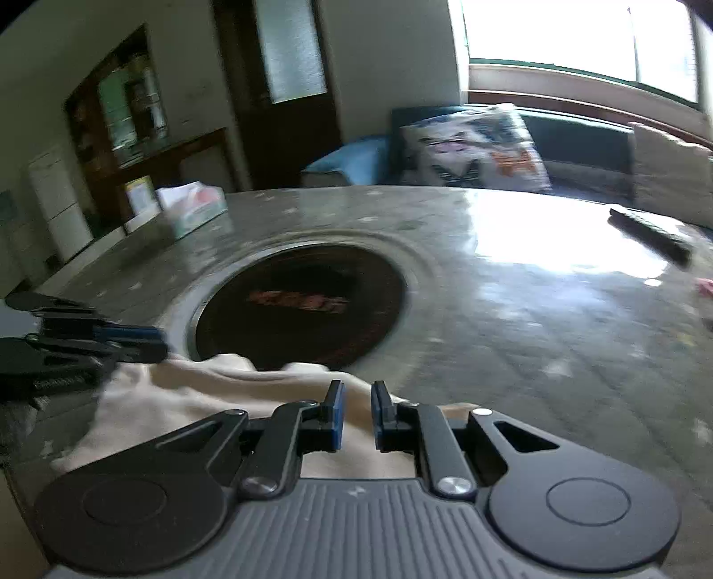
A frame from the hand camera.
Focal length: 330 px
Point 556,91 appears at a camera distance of 1.60 meters.
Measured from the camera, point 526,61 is 1.65 meters away.
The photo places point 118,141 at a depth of 2.96 meters.
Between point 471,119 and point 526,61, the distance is 1.17 meters.
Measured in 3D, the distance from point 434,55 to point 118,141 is 3.84 meters.
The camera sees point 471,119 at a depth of 1.33 meters.
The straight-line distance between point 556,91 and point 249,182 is 2.42 meters.
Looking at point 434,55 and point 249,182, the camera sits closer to point 434,55.
